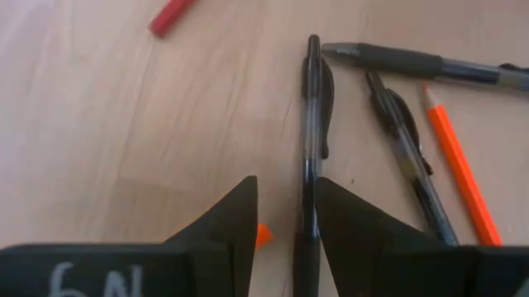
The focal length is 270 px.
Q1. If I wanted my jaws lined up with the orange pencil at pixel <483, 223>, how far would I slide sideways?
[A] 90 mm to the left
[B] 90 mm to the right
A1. B

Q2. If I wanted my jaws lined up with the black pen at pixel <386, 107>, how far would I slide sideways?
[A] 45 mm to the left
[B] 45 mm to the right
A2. B

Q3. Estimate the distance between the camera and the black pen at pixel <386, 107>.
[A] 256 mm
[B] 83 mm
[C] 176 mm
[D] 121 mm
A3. D

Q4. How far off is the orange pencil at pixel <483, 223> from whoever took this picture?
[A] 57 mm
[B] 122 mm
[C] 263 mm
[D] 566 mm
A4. B

